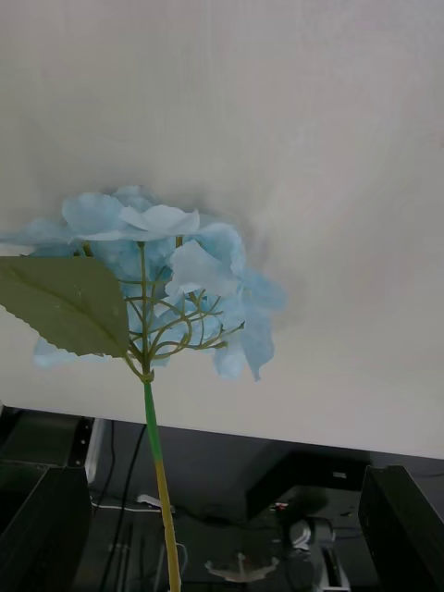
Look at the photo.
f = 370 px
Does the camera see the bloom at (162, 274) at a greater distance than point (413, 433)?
no
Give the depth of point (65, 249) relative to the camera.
Somewhere near 0.227 m.
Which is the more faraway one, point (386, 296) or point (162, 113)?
My answer is point (386, 296).
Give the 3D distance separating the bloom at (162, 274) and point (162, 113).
0.095 m
